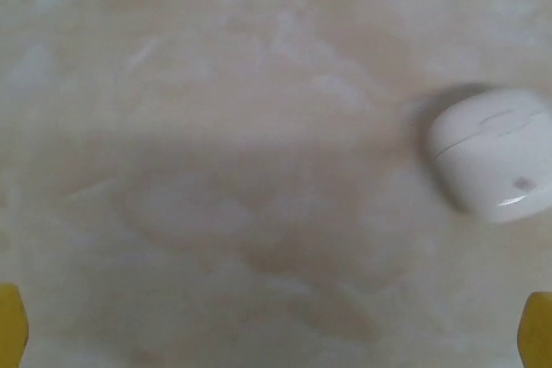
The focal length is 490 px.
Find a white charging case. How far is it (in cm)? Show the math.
Pixel: (509, 162)
Opposite edges: (476, 97), (534, 213)
Size in the image = sqrt((534 - 476)^2 + (213 - 97)^2) = 130 px
Actual size ≈ 4.4 cm
Depth = focal length * actual size / size in the image = 490 * 4.4 / 130 = 16.6 cm
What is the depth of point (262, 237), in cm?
17.6
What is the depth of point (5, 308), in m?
0.088
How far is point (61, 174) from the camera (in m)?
0.191
